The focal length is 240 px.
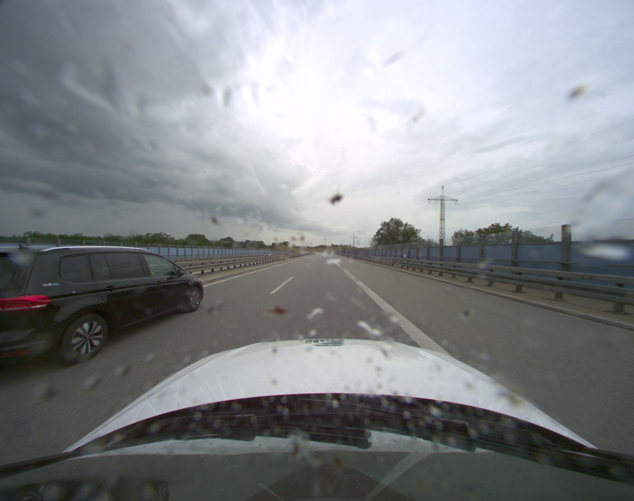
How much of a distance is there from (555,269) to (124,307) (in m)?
11.9

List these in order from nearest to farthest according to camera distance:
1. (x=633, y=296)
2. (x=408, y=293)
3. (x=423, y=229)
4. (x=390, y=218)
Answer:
(x=633, y=296)
(x=408, y=293)
(x=423, y=229)
(x=390, y=218)

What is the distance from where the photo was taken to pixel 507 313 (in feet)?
18.6

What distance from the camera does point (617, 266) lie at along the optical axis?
6.22 metres

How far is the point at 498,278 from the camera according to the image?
8.52m

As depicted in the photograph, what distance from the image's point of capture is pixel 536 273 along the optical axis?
7282 millimetres

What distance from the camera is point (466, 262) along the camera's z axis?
1301cm

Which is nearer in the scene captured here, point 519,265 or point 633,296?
point 633,296

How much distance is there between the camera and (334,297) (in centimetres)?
776

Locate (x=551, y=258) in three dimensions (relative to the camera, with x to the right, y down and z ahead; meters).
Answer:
(7.89, 0.32, 8.14)

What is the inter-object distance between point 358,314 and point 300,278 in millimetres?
8145

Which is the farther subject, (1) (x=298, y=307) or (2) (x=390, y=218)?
(2) (x=390, y=218)

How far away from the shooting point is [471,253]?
1256cm

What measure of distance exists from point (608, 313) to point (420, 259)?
46.2 ft

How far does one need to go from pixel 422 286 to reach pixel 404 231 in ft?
110

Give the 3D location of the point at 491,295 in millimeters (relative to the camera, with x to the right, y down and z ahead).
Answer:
(5523, 1502, 7700)

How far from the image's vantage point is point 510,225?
77.5m

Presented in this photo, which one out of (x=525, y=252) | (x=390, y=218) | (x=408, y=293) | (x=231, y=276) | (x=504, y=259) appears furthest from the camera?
(x=390, y=218)

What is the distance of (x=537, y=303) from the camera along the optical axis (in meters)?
6.38

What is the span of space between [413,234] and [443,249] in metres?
26.7

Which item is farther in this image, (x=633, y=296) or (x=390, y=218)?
(x=390, y=218)

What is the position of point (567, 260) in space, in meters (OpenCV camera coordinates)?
(7.82, 0.36, 7.54)

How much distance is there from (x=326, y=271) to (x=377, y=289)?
361 inches
